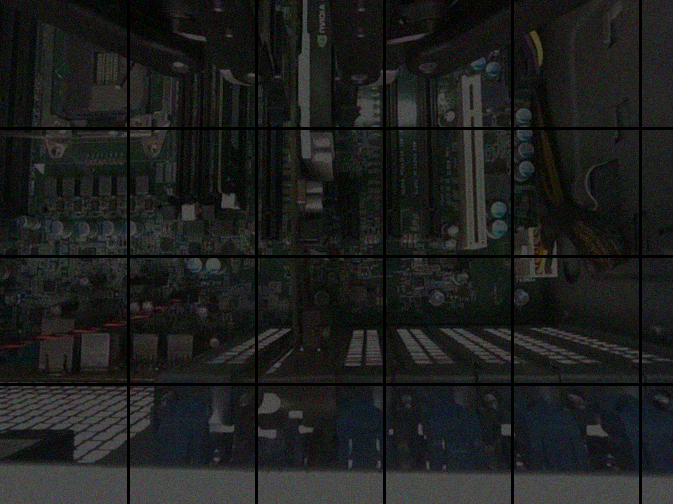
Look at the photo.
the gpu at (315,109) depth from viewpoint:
136 millimetres
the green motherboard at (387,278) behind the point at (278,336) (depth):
37 millimetres
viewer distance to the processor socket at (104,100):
229 millimetres
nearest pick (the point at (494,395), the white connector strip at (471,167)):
the point at (494,395)
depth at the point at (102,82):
230 millimetres
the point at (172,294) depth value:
217 millimetres
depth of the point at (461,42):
89 millimetres
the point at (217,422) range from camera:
103 millimetres
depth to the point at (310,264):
217 millimetres
